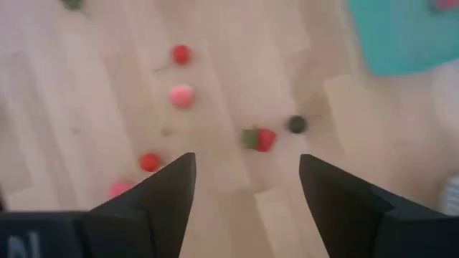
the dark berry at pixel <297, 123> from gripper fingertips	9 inches
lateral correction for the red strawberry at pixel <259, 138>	Right
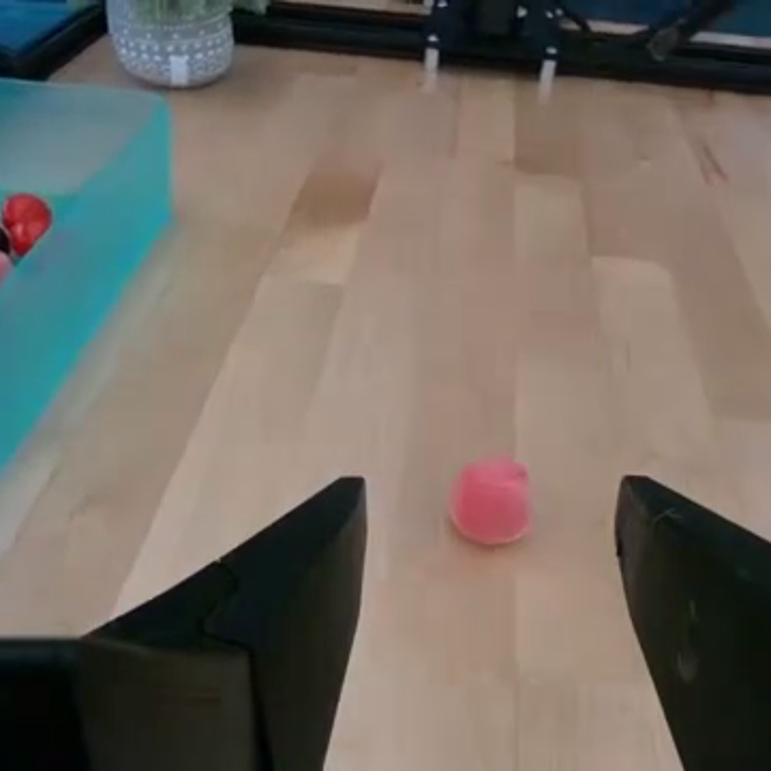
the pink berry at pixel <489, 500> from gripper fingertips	6 inches
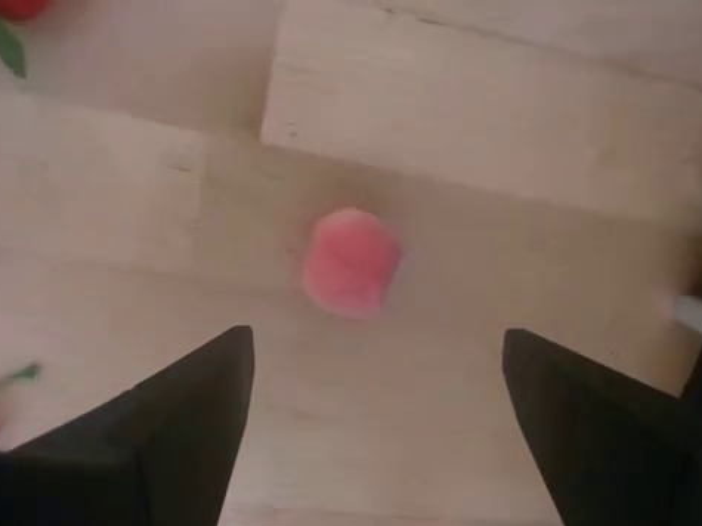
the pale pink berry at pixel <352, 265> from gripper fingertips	2 inches
